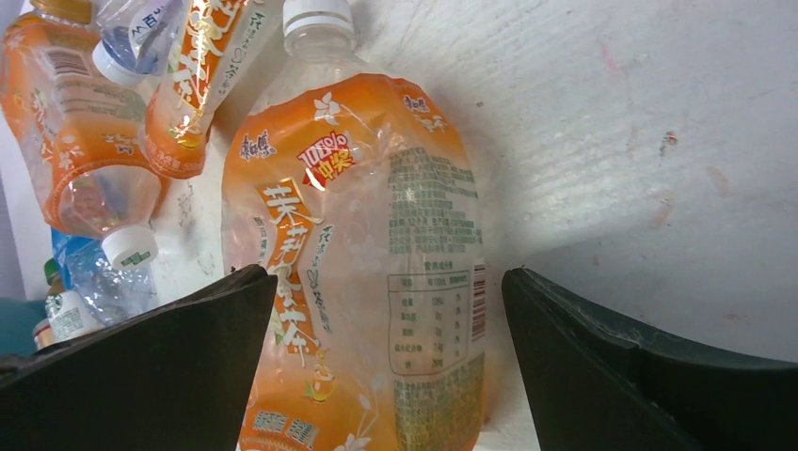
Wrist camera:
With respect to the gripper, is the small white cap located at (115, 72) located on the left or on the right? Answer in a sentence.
Relative to the gripper, the small white cap located at (115, 72) is on the left.
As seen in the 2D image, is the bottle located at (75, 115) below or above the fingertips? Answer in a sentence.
The bottle located at (75, 115) appears above the fingertips in the 2D image.
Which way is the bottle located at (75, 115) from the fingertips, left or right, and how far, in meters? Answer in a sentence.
The lateral shift required before the jaws line up with the bottle located at (75, 115) is 0.203m left.
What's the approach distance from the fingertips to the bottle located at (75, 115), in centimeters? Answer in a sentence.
Along where the gripper points, the separation between its tips and the bottle located at (75, 115) is 14.0cm.
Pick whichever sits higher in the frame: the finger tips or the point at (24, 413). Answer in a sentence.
The finger tips are higher in the frame.
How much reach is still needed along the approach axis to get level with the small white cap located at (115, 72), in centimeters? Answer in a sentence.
In the pointing direction, the distance still to close between the jaws and the small white cap located at (115, 72) is 17.0cm.
